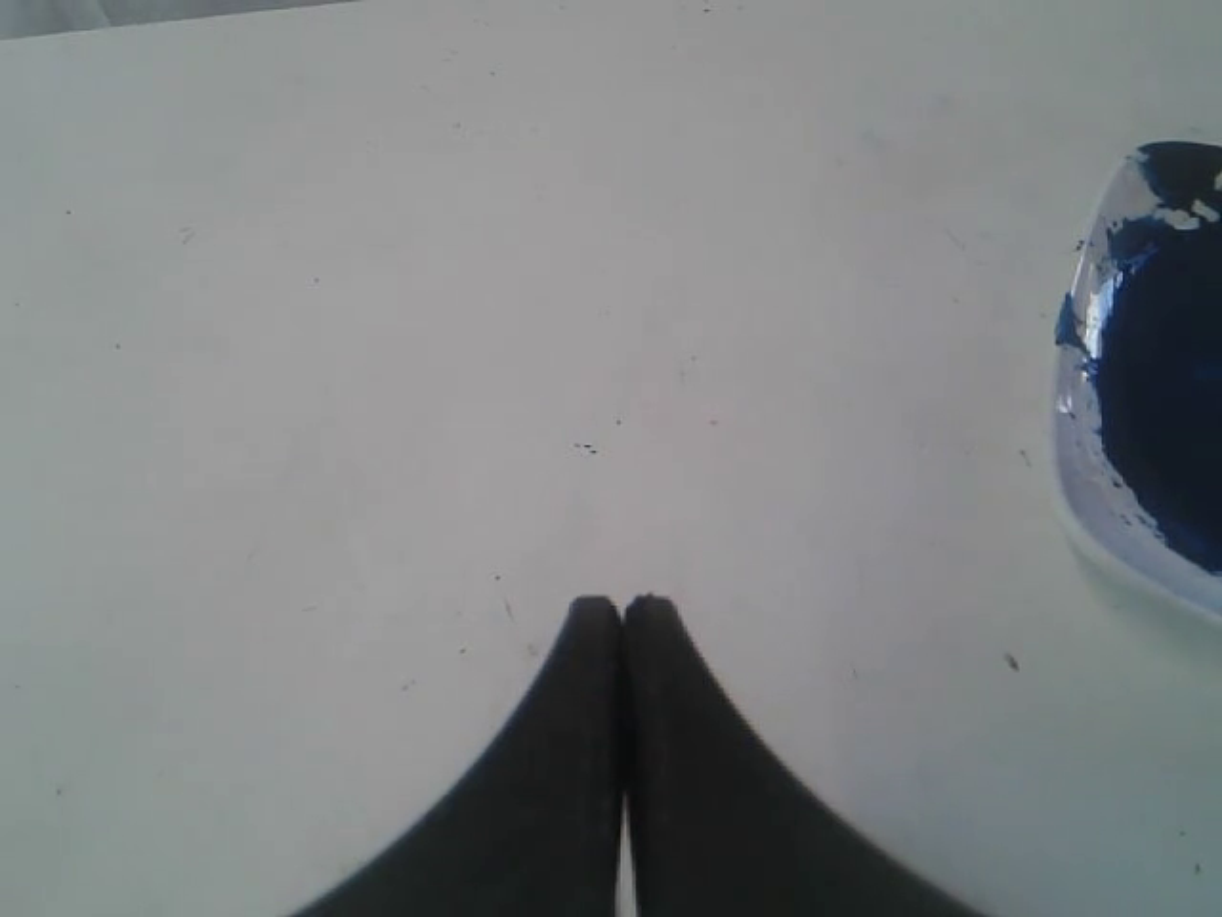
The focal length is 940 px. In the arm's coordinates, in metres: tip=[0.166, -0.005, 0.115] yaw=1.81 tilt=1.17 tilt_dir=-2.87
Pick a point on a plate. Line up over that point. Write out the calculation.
Plate: at (1079, 411)
Spot straight below the gripper: below the picture
Offset right in the picture ≈ 0.142 m
Offset up in the picture ≈ 0.157 m
Picture right, in the arm's axes = (cos(yaw), sin(yaw)) = (cos(1.81), sin(1.81)) = (-0.237, 0.972)
Picture up, in the arm's axes = (-sin(yaw), cos(yaw)) = (-0.972, -0.237)
Move = offset right · picture right + offset up · picture up = 0.142 · (-0.237, 0.972) + 0.157 · (-0.972, -0.237) = (-0.186, 0.101) m
Goal = tip + move = (0.166, -0.005) + (-0.186, 0.101) = (-0.020, 0.096) m
Distance to move = √((-0.186)² + 0.101²) = 0.212 m
Lined up before the move (within 0.02 m)? 0.212 ≥ 0.02, so no
